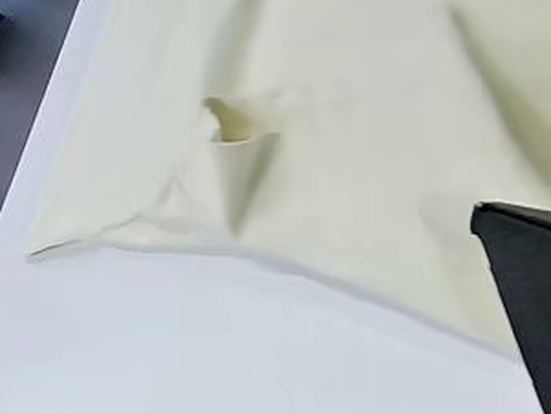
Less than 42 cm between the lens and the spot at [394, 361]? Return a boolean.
true
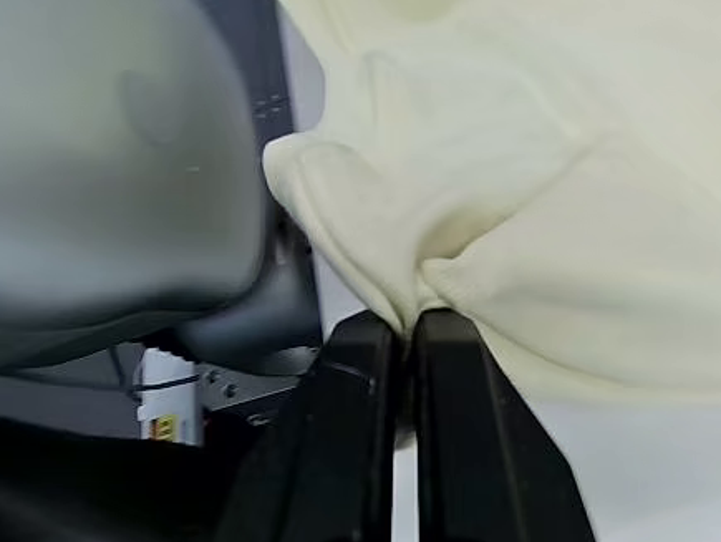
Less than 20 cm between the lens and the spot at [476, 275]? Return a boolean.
true
